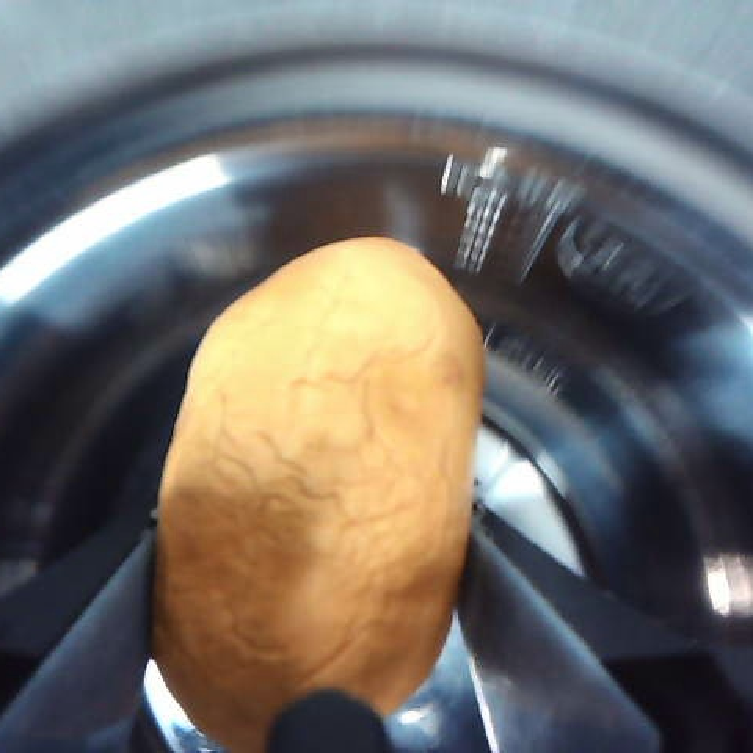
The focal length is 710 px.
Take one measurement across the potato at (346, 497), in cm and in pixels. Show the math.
Actual size ≈ 4.7 cm
Edges: (162, 483), (472, 508)
Size in the image = √((472 - 162)² + (508 - 483)²) = 311 px
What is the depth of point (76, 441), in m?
0.207
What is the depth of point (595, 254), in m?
0.151
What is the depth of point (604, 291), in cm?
15.8
